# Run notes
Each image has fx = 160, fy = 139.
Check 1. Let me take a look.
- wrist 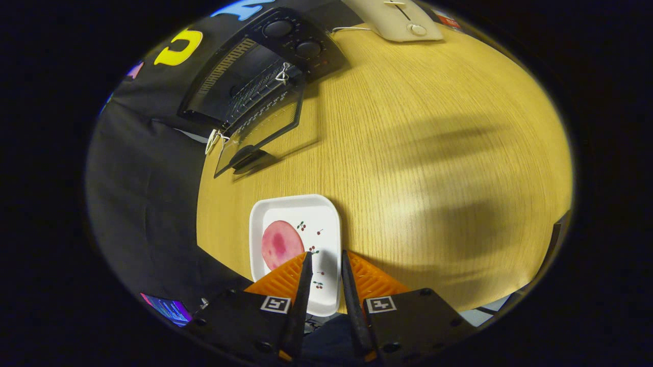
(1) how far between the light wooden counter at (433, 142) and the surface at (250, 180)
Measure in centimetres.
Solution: 28.4 cm.
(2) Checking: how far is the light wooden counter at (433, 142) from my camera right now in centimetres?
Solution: 12.4 cm.
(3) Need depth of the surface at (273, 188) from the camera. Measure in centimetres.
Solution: 23.0 cm.
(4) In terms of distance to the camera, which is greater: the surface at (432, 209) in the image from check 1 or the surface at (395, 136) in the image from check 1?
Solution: The surface at (395, 136) in the image from check 1.
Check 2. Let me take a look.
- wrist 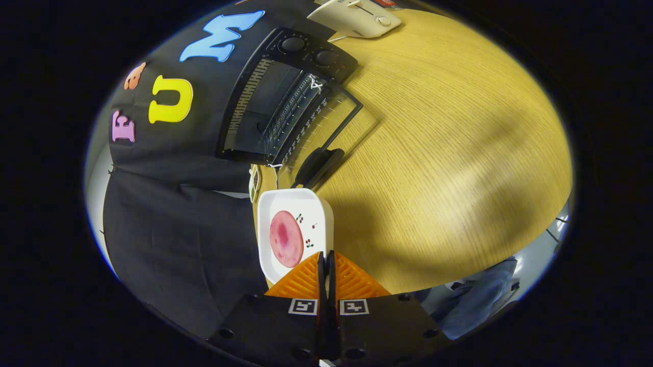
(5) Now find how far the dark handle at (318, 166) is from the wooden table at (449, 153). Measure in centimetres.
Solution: 17.8 cm.
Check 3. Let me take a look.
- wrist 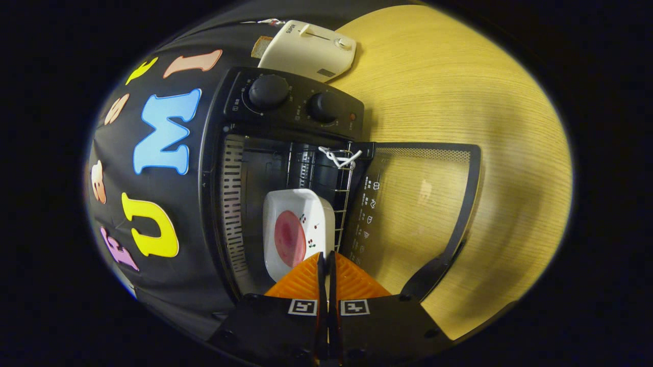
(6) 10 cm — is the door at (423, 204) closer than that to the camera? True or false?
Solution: False.
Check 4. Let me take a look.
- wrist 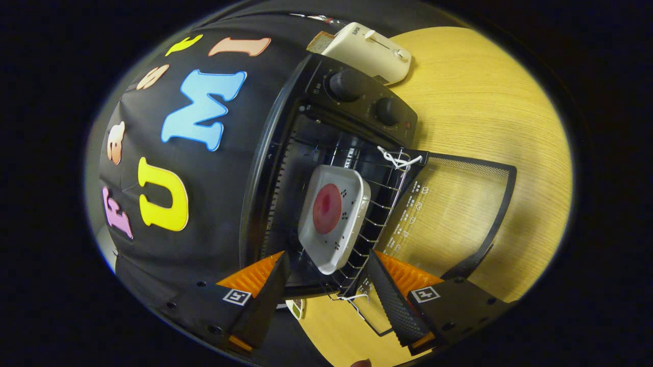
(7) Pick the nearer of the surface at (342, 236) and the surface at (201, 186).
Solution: The surface at (342, 236).
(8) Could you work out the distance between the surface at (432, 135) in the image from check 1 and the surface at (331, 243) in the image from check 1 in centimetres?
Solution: 15.4 cm.
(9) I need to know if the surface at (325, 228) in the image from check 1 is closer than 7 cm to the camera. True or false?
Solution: False.
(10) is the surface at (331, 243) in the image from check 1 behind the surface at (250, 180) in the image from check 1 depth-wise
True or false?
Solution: False.
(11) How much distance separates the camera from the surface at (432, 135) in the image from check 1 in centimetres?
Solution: 12.5 cm.
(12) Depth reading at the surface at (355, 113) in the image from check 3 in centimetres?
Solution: 17.8 cm.
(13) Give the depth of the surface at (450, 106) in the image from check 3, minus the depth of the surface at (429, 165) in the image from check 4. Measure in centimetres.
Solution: -6.6 cm.
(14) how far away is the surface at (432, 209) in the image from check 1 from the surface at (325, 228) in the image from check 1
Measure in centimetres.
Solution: 10.5 cm.
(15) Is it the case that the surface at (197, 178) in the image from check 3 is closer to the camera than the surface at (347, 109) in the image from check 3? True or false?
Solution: True.
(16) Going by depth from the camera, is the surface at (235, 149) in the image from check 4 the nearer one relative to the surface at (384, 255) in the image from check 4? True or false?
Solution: False.
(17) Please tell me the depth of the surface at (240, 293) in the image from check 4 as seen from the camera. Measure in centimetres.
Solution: 6.1 cm.
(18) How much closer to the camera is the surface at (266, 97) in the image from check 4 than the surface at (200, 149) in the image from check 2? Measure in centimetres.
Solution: 16.4 cm.
